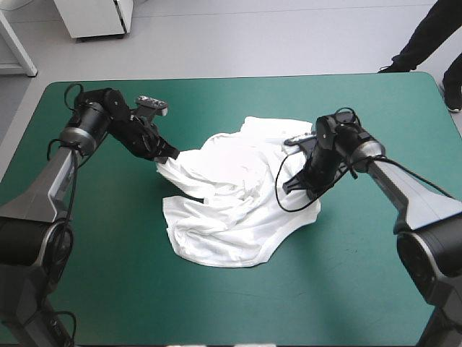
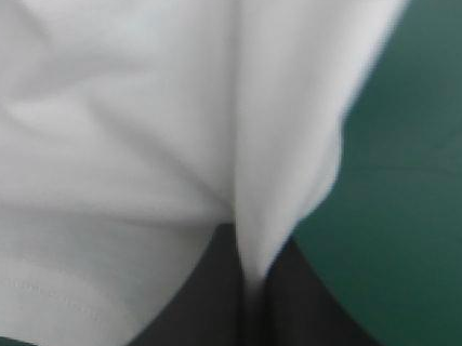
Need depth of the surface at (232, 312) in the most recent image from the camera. 8.7 cm.
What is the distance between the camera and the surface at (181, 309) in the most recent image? 8.6 cm.
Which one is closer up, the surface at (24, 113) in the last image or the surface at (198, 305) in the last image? The surface at (198, 305) in the last image.
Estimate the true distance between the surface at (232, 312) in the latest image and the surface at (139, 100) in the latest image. 7.7 cm.
